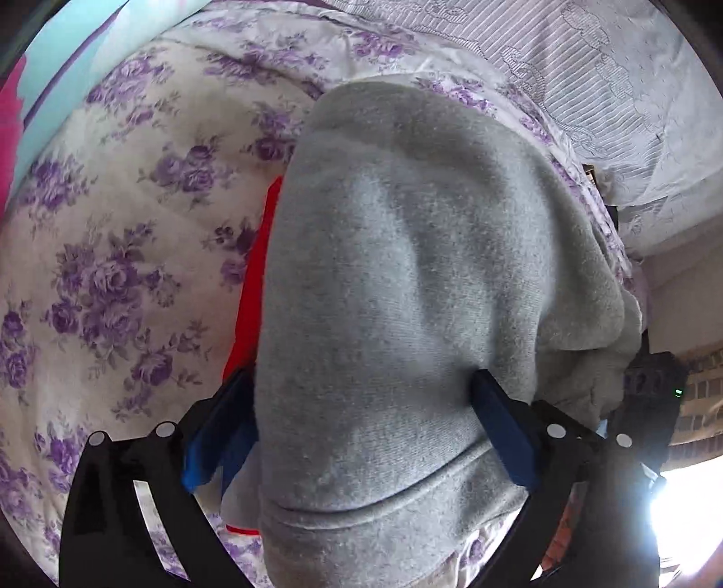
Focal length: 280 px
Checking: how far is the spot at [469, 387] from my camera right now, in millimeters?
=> 90 mm.
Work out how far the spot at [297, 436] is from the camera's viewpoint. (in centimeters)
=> 7.2 cm.
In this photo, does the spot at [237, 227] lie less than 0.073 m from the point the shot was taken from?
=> No.
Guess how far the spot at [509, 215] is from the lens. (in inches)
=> 3.4 in.
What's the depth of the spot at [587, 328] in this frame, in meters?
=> 0.104 m.
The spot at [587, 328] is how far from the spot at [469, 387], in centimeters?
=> 7.9 cm.
